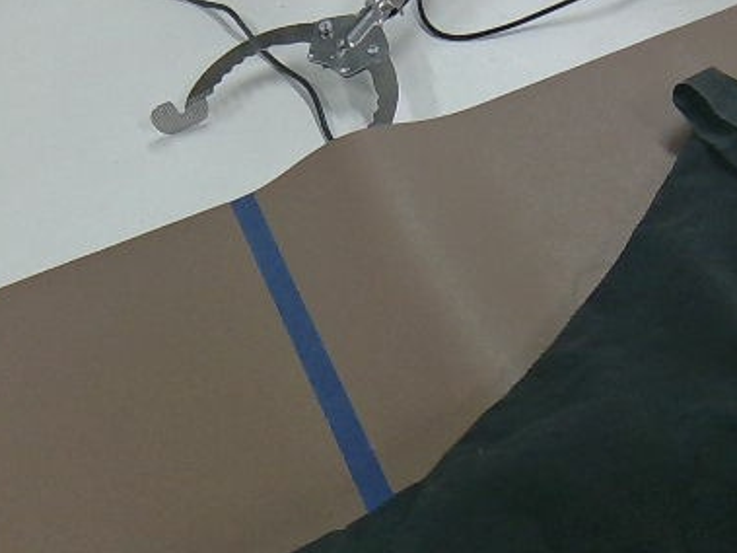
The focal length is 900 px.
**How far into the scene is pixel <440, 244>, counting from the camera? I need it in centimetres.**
35.2 cm

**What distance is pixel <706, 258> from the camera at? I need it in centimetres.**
32.1 cm

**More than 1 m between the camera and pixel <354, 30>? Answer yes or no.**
no

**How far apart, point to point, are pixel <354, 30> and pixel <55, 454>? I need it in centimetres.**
32.6 cm

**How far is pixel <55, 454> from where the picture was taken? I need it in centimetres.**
31.8 cm

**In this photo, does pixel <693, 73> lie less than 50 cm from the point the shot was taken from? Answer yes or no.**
yes

